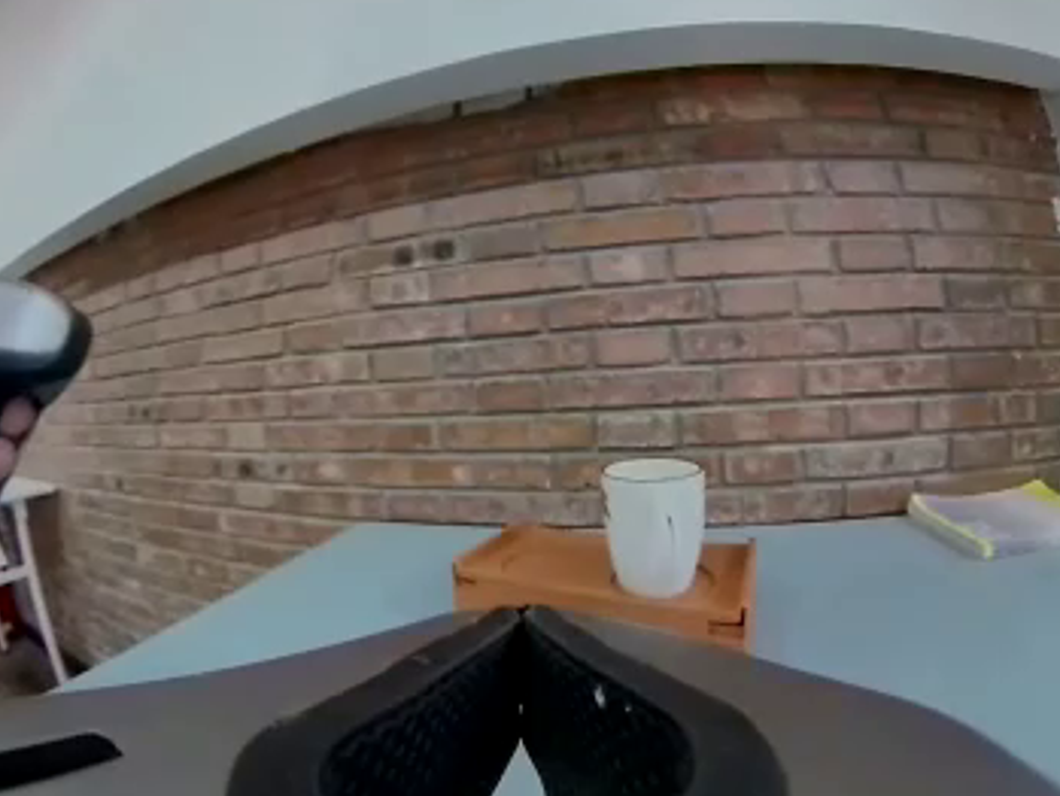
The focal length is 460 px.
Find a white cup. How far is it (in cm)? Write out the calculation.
Position in the image: (654, 496)
Opposite edges: (608, 528), (703, 528)
Size in the image = 703 - 608 = 95 px
Real size ≈ 6.5 cm
Depth = focal length * real size / size in the image = 460 * 6.5 / 95 = 31.5 cm
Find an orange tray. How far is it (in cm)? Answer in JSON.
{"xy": [533, 566], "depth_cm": 37.6}
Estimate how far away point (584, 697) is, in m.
0.080
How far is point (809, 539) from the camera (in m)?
0.514
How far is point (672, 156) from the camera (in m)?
0.596
